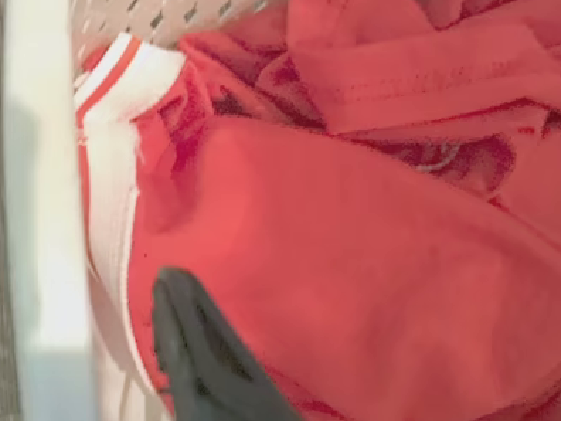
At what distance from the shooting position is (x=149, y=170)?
217 mm

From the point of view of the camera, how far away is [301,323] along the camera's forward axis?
0.737ft

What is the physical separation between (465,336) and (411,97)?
0.249 feet

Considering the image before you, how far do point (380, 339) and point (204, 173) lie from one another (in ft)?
0.239

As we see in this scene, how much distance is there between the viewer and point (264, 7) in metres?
0.250

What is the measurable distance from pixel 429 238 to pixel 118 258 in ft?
0.335

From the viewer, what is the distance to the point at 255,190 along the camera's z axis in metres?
0.227

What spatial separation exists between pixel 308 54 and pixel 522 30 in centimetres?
6.4

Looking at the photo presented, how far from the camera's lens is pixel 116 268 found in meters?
0.190

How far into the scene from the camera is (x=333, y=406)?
22.5 cm

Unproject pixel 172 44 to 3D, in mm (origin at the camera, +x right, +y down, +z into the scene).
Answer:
(-36, -57, 239)

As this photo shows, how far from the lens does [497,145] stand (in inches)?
10.04

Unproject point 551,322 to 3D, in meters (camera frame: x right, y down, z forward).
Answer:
(0.077, 0.033, 0.244)

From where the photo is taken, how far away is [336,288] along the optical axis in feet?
0.757

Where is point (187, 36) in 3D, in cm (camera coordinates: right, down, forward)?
(-3.0, -5.9, 23.9)

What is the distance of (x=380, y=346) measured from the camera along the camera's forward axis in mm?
233
